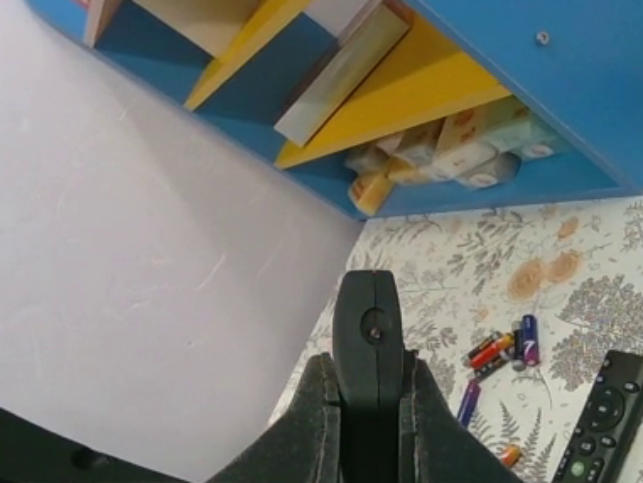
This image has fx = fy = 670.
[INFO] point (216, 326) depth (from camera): 861 millimeters
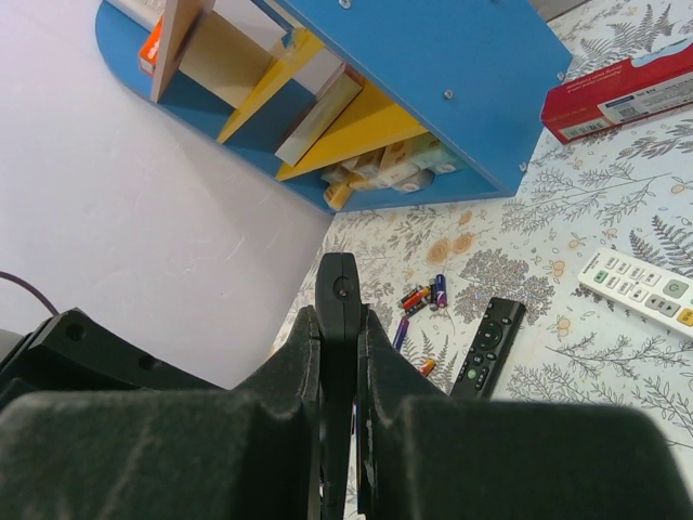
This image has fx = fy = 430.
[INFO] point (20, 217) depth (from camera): 677 millimeters
